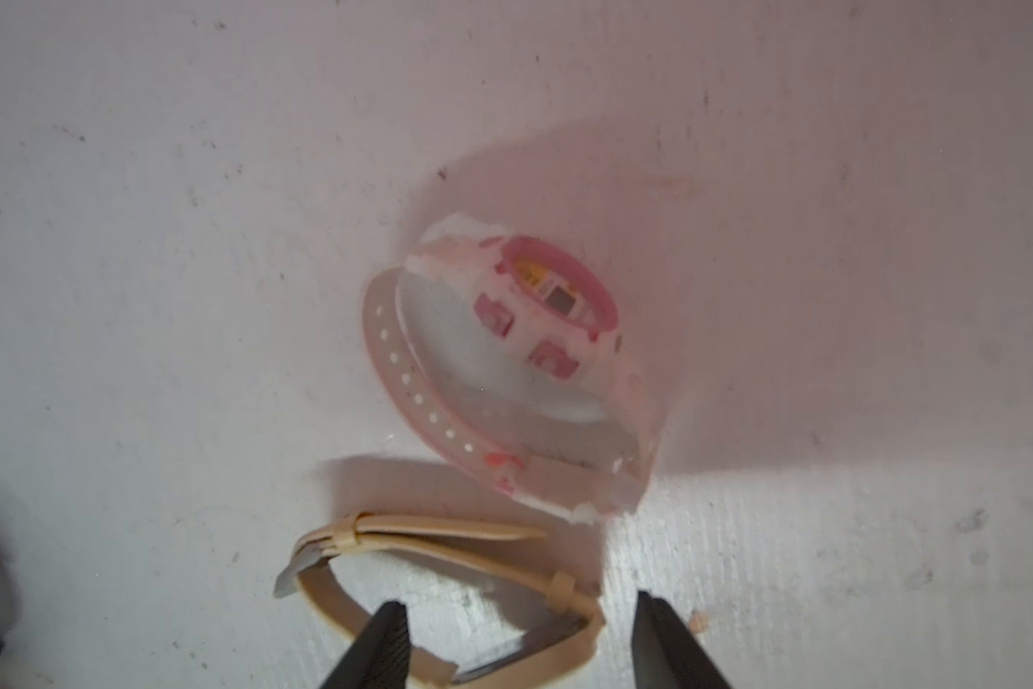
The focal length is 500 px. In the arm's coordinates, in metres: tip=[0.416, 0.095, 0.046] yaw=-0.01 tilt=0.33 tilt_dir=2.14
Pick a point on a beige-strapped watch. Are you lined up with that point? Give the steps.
Beige-strapped watch: pixel (553, 648)
Going straight down, the gripper lands at: (559, 527)
Offset right in the picture: about 0.000 m
Offset up in the picture: about -0.025 m
Picture right, in the arm's axes = (cos(yaw), sin(yaw)) = (cos(-0.01), sin(-0.01)) = (1.000, -0.010)
Picture up, in the arm's axes = (-sin(yaw), cos(yaw)) = (0.010, 1.000)
Move = offset right * picture right + offset up * picture up = 0.000 * (1.000, -0.010) + (-0.025) * (0.010, 1.000) = (0.000, -0.025) m
Goal = tip + move = (0.416, 0.095) + (0.000, -0.025) = (0.416, 0.070) m
Length of the move = sqrt(0.000^2 + (-0.025)^2) = 0.025 m
Lined up (within 0.02 m)? 0.025 >= 0.02, so no
